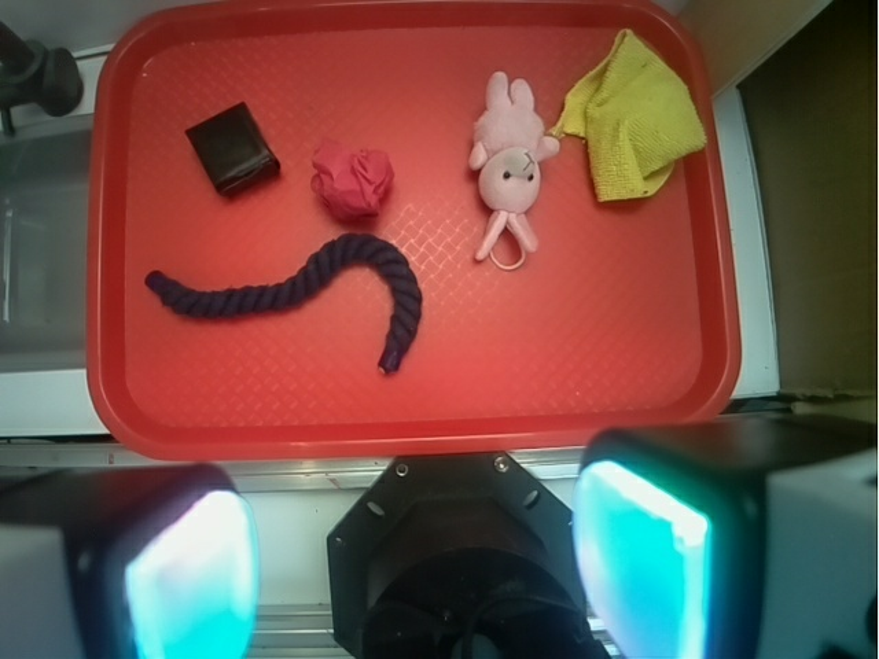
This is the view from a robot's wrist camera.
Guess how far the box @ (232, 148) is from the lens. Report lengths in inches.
Depth: 10.8 inches.
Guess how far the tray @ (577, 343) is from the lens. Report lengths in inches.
Depth: 11.4 inches.
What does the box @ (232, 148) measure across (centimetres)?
4.1 centimetres wide.
